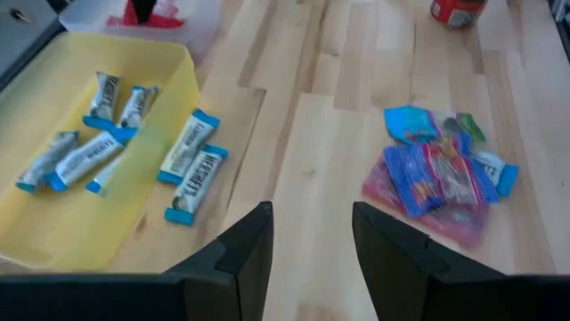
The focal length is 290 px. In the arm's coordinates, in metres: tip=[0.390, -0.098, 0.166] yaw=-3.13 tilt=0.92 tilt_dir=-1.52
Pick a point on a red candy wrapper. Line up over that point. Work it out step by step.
Red candy wrapper: at (458, 221)
Spot straight below the gripper: (308, 288)
Error right in the image ≈ 0.142 m
Error up in the image ≈ 0.055 m
Image right, in the arm's axes = (cos(yaw), sin(yaw)) = (cos(-3.13), sin(-3.13)) = (-1.000, -0.012)
Image up, in the arm's axes = (-sin(yaw), cos(yaw)) = (0.012, -1.000)
Move = error right × image right + error up × image up = 0.142 × (-1.000, -0.012) + 0.055 × (0.012, -1.000) = (-0.141, -0.057) m
Target = tip + move = (0.390, -0.098) + (-0.141, -0.057) = (0.249, -0.155) m
Distance to move = √((-0.141)² + (-0.057)²) = 0.152 m
Lined up before the move (within 0.02 m)? 0.152 ≥ 0.02, so no
